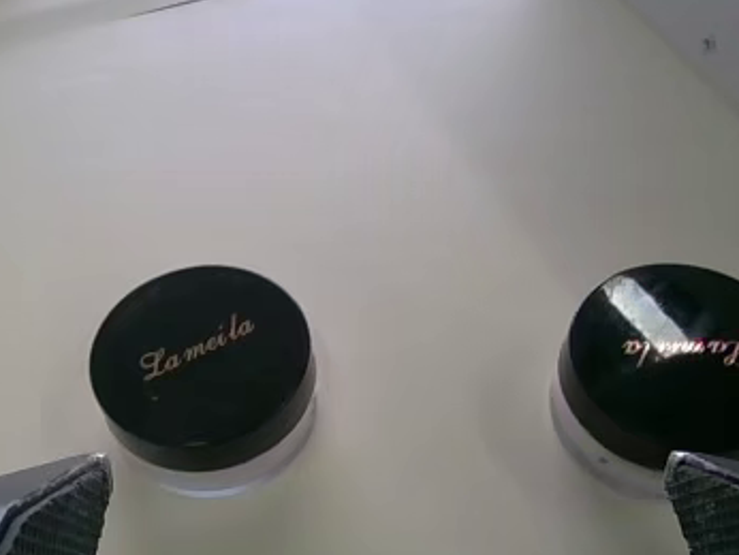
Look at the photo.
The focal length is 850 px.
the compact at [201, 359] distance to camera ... 18.7 cm.
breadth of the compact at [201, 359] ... 5.0 cm.
